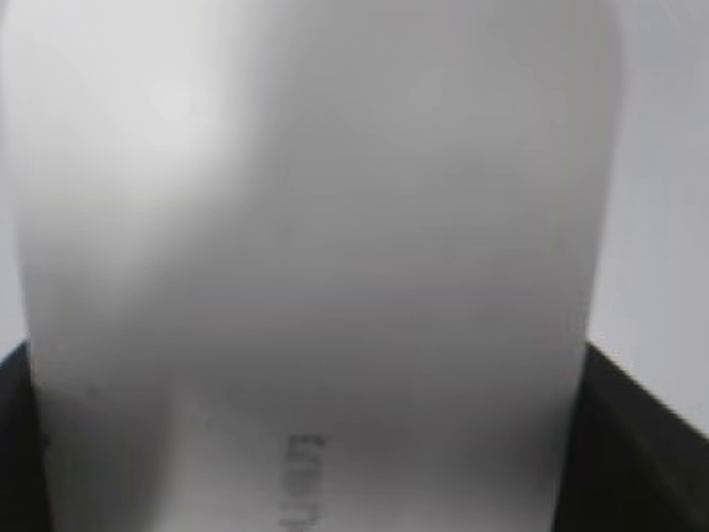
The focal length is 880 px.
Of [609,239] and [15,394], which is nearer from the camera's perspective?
[15,394]

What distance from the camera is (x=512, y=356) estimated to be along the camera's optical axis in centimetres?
10.9

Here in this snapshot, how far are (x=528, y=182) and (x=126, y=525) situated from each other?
0.216 ft

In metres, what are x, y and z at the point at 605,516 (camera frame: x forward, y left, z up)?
(0.092, -0.025, -0.025)

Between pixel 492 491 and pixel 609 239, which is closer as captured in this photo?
pixel 492 491

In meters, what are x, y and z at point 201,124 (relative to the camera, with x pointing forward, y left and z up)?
(0.093, 0.016, 0.015)

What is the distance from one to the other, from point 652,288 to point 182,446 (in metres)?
0.196

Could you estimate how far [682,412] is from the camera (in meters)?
0.281

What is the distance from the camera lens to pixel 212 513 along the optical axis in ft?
0.370

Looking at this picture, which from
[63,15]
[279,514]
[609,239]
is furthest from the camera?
[609,239]

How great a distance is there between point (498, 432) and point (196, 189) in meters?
0.048

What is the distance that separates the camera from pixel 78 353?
0.102 metres

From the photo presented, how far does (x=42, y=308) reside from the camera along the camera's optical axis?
0.100 m

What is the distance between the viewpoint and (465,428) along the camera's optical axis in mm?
111

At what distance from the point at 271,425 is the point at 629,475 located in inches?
1.63

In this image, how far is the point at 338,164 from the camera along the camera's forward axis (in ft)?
0.315

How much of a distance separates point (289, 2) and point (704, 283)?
214 millimetres

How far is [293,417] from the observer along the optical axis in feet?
0.351

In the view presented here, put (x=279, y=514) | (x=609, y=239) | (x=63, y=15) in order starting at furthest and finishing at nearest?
1. (x=609, y=239)
2. (x=279, y=514)
3. (x=63, y=15)

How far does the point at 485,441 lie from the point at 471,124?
40mm

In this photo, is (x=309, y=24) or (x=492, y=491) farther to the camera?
(x=492, y=491)

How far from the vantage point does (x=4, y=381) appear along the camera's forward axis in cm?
10.0

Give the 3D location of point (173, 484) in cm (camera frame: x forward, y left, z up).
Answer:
(11.1, 2.3, -2.7)
